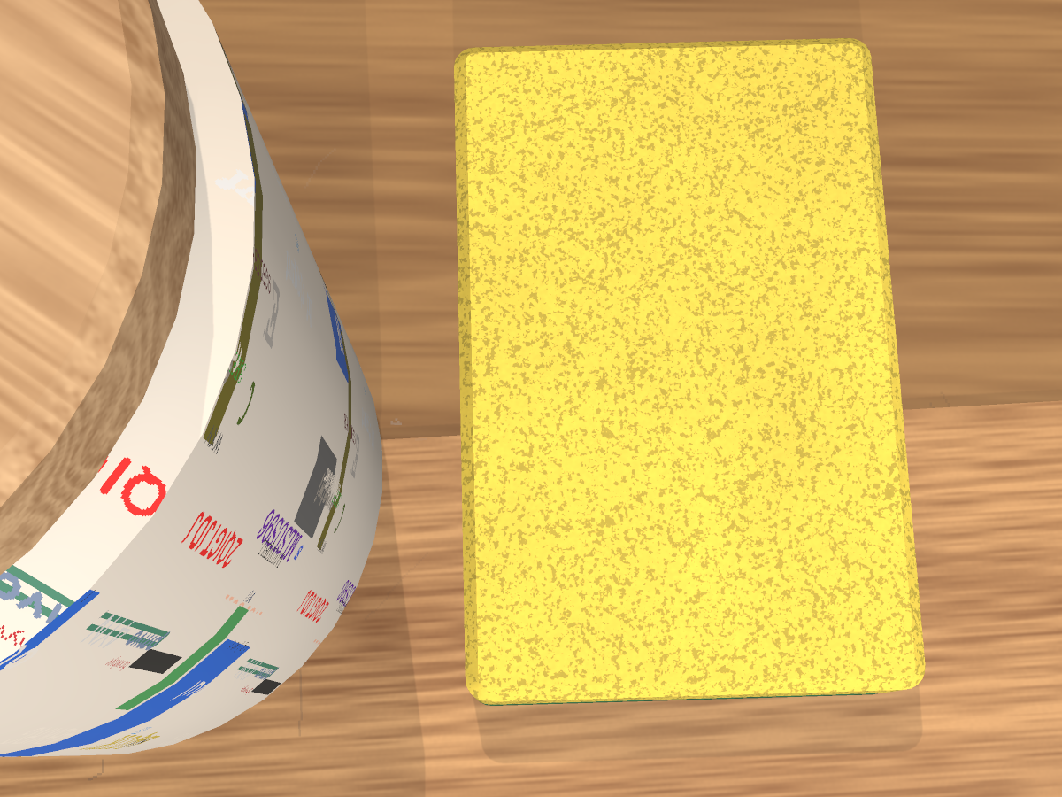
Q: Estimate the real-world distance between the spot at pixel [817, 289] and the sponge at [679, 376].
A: 2.6cm
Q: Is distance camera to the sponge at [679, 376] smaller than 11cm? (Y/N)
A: N
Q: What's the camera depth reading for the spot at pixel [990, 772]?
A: 23.9cm
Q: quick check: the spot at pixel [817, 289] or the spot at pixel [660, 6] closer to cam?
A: the spot at pixel [817, 289]
